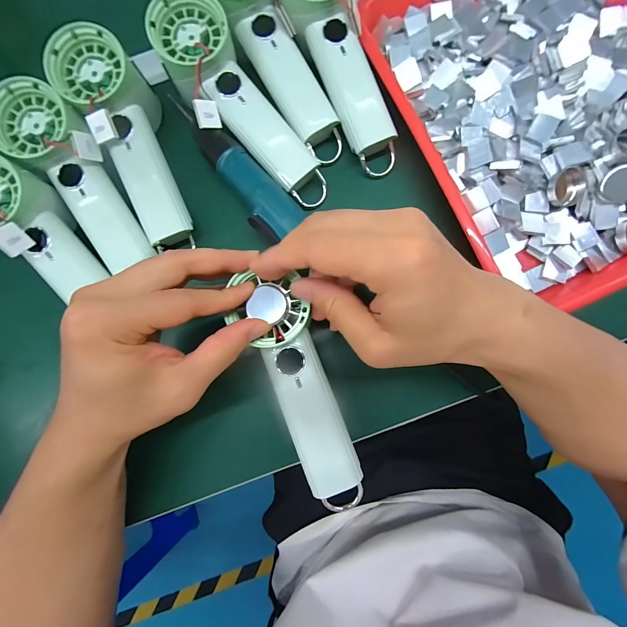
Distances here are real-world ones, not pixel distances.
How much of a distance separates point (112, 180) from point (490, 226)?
13.12 inches

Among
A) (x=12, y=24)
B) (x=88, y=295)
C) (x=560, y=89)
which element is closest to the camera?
(x=88, y=295)

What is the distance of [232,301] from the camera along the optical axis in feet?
0.623

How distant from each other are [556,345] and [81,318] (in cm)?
25.4

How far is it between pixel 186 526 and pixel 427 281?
44.27 inches

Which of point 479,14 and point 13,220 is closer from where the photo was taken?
point 13,220

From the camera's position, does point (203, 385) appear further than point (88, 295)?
Yes

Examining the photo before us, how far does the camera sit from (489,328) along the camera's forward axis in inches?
6.20

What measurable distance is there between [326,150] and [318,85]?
53mm

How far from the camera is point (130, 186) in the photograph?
25.0 cm

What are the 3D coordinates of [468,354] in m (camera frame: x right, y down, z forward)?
(0.089, 0.023, 0.163)

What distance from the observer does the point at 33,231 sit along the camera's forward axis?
236 mm

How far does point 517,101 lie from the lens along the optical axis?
0.254m

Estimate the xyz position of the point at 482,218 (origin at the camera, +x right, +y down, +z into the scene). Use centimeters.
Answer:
(14.7, -8.3, 24.9)

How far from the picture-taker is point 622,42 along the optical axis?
260 millimetres

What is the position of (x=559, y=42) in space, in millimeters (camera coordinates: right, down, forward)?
(226, -249, 263)

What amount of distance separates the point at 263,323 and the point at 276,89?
21.5 centimetres

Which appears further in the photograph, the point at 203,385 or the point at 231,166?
the point at 231,166

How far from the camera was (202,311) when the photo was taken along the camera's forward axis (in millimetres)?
176

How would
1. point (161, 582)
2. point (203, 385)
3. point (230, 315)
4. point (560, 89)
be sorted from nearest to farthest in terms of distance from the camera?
1. point (203, 385)
2. point (230, 315)
3. point (560, 89)
4. point (161, 582)

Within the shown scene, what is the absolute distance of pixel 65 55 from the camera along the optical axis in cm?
23.1

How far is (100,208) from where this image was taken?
24.3 centimetres

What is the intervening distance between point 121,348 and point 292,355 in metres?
0.108
